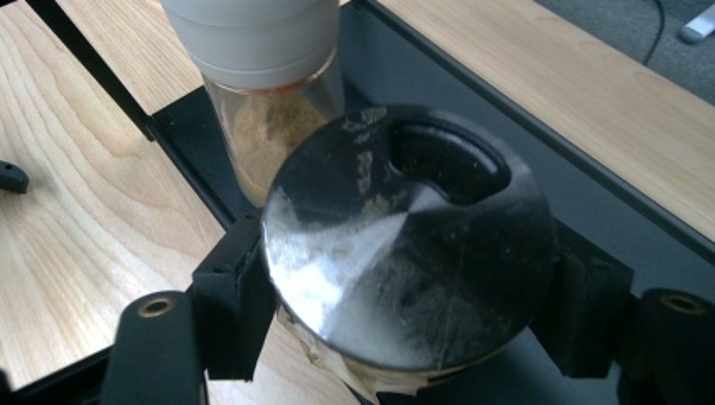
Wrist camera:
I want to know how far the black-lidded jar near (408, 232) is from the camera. Close to 71mm.
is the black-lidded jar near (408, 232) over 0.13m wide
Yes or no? no
